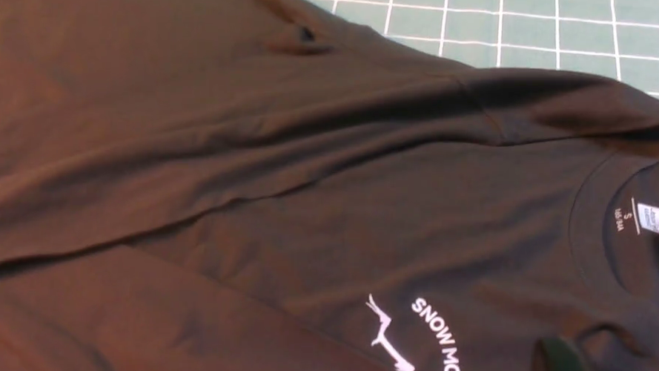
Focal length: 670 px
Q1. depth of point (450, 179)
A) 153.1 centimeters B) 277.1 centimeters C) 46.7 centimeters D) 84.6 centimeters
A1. C)

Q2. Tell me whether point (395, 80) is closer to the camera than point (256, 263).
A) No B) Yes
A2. A)

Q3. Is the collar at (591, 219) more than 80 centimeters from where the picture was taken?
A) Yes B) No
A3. B)

